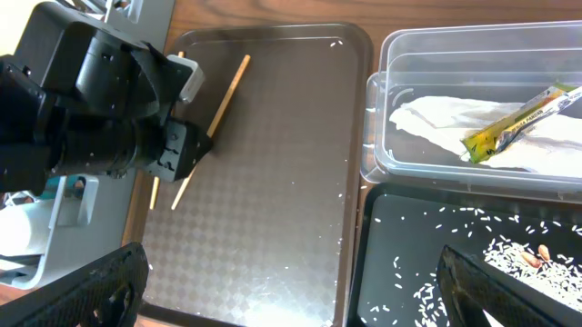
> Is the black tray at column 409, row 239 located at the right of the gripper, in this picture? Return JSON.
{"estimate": true}
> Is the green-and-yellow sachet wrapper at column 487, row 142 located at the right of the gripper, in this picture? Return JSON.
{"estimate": true}
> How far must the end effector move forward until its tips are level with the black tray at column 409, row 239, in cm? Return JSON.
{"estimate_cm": 19.3}
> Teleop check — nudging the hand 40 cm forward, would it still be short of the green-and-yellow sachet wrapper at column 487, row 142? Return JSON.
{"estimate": false}
